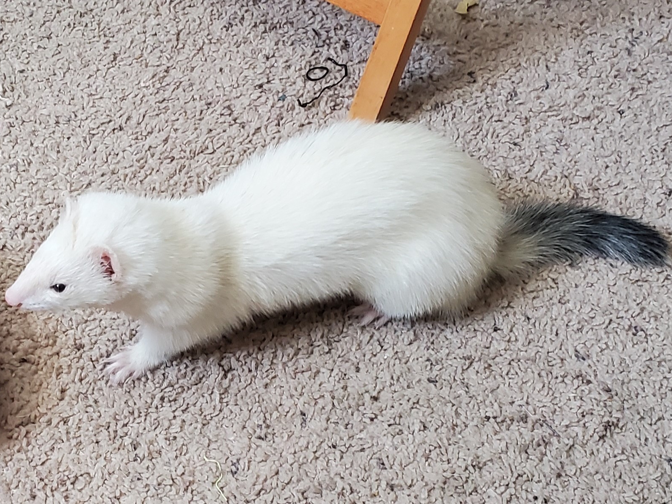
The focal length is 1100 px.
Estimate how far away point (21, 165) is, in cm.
65.0
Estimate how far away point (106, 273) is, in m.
0.502
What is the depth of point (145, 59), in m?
0.683
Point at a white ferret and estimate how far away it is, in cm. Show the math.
Position in the image: (311, 239)
Endpoints: (20, 276), (654, 229)
Apparent size = √((654 − 20)² + (276 − 229)²) = 636 px
Physical size ≈ 31.1 cm
Distance from the camera = focal length × physical size / apparent size = 1100 × 31.1 / 636 = 53.8 cm
